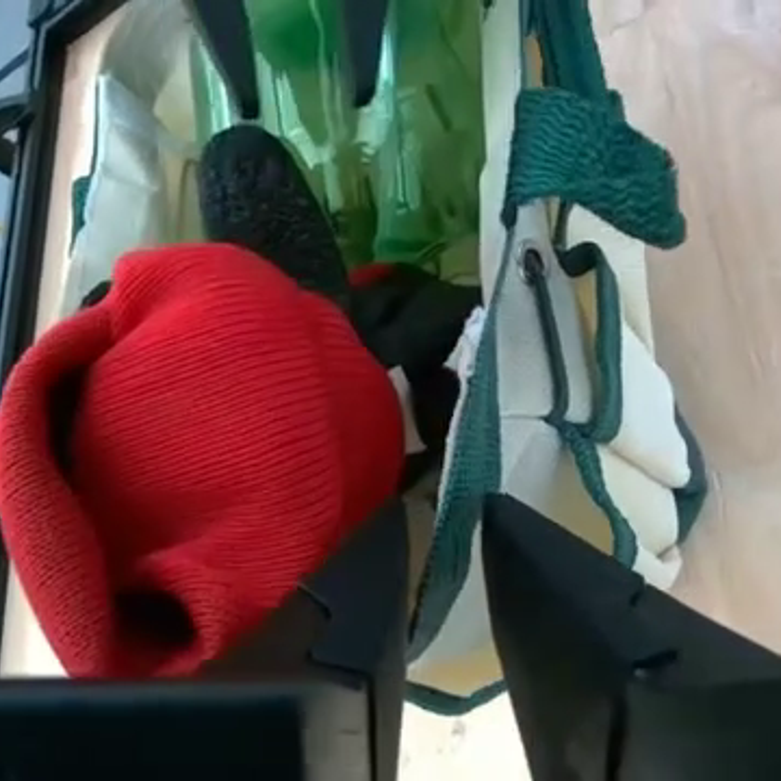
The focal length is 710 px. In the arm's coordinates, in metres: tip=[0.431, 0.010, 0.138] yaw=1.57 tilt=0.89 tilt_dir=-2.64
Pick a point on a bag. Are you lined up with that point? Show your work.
Bag: at (571, 441)
Spot straight below the gripper: (437, 519)
Error right in the picture ≈ 0.015 m
Error up in the picture ≈ 0.019 m
Picture right, in the arm's axes = (cos(yaw), sin(yaw)) = (cos(1.57), sin(1.57)) = (0.001, 1.000)
Picture up, in the arm's axes = (-sin(yaw), cos(yaw)) = (-1.000, 0.001)
Move = error right · picture right + error up · picture up = 0.015 · (0.001, 1.000) + 0.019 · (-1.000, 0.001) = (-0.019, 0.015) m
Goal = tip + move = (0.431, 0.010) + (-0.019, 0.015) = (0.412, 0.025) m
Distance to move = √((-0.019)² + 0.015²) = 0.024 m
Lined up (within 0.02 m)? 0.024 ≥ 0.02, so no
